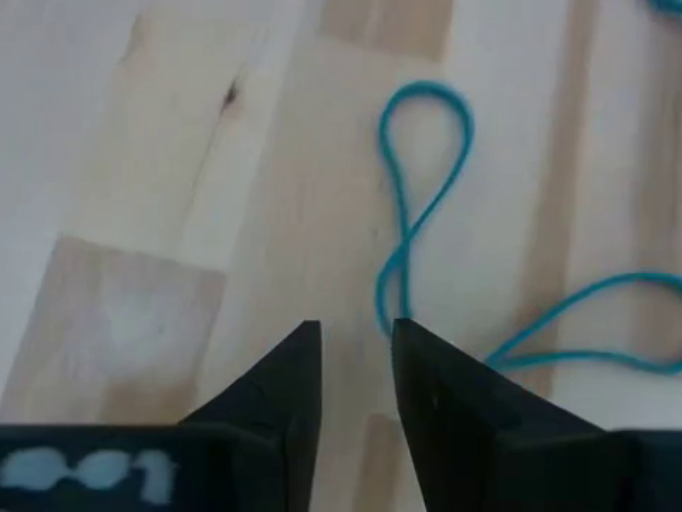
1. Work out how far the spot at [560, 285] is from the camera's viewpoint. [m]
roughly 0.126 meters
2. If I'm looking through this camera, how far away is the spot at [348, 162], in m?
roughly 0.128 meters
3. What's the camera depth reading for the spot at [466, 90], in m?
roughly 0.136 meters
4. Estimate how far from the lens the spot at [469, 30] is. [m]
roughly 0.140 meters
